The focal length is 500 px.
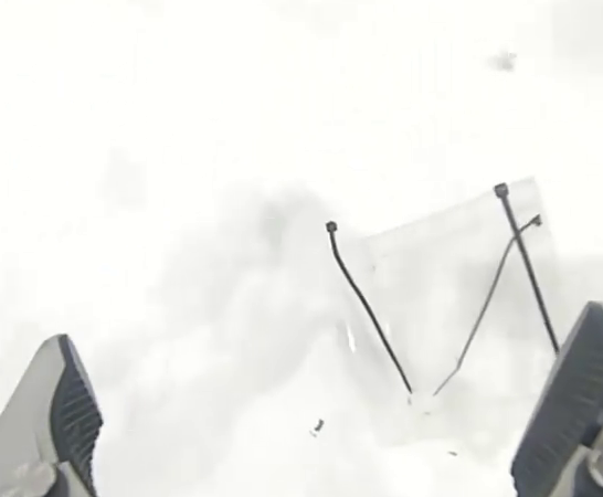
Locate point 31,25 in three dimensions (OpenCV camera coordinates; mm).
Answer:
(-219, -177, 428)

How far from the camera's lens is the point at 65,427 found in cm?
9.3

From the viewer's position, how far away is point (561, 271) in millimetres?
212

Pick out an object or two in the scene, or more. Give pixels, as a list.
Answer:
- clear bag (433, 231)

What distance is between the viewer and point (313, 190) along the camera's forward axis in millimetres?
281

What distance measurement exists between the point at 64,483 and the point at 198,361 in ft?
0.796

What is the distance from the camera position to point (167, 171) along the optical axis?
340mm

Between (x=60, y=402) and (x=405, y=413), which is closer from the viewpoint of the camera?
(x=60, y=402)

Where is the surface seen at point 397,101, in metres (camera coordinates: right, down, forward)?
(0.049, -0.073, 0.260)

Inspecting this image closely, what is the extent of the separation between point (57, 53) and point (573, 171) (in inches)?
15.03

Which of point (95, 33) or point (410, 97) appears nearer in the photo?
point (410, 97)

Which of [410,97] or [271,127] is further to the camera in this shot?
[271,127]

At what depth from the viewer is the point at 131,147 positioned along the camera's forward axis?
0.359 meters

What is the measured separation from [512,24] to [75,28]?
1.052 feet

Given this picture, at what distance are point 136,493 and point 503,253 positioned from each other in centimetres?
29.6

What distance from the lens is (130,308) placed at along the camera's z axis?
13.76 inches

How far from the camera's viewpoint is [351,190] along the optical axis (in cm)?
26.9

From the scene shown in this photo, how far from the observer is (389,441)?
0.245 m
